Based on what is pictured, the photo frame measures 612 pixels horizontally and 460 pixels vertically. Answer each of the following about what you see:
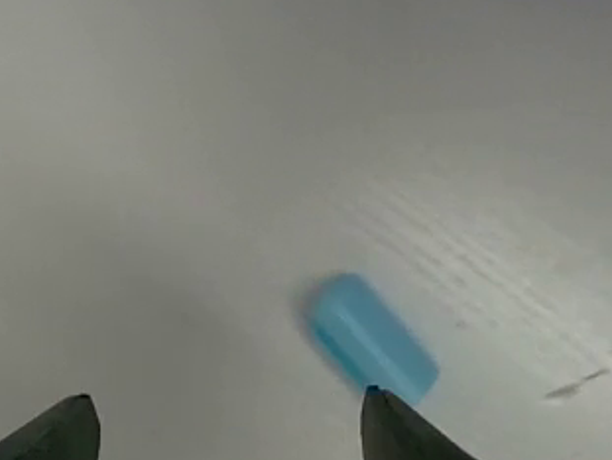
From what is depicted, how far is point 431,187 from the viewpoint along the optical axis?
0.239m

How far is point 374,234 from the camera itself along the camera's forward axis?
0.783ft

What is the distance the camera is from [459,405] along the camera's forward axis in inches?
9.22

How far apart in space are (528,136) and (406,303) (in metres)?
0.061

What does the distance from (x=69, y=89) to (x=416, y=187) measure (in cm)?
11.2

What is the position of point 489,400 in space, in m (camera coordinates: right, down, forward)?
(0.055, 0.051, 0.234)

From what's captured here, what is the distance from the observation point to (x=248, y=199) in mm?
241

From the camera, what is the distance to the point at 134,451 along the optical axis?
0.777 feet

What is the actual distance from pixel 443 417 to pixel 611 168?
0.089 metres

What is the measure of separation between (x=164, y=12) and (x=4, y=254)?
0.298ft

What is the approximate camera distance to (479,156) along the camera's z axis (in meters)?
0.239

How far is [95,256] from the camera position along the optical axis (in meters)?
0.241

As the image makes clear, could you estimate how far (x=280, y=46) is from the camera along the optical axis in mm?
244

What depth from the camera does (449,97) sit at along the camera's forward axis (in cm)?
24.1

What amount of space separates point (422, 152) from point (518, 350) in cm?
6.6

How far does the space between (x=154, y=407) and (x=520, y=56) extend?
15.4 cm

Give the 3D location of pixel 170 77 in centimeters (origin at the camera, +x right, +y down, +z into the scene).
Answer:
(-4.2, -4.7, 24.4)

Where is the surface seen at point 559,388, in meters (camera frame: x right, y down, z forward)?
(0.076, 0.047, 0.233)
